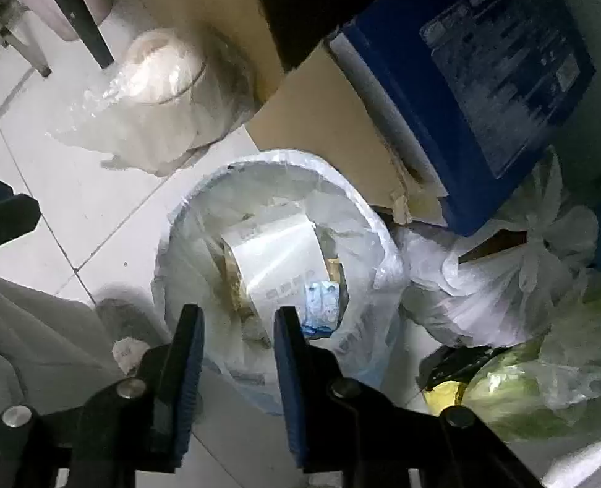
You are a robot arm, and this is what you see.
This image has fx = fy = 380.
Work out how far the spot at (433, 45) is from the camera's viewpoint. (in millimeters) A rough figure will do.
=> 224
What's the depth to the spot at (90, 386)? (in millimeters) A rough figure will do.
=> 333
Depth estimate for the bin near (379, 236), please. (in millimeters) A rough figure will do.
=> 344
What is the distance between the camera and the spot at (533, 47)? (in millimeters) A rough figure will do.
=> 251
What's the distance to the spot at (272, 28) from the camera position? (in millimeters) A rough figure will do.
=> 435
Camera-to-spot at (447, 200) range? (in millimeters) A rough figure will do.
=> 265
What's the camera's distance to the spot at (294, 372)? (in millimeters) A rough figure will do.
=> 90
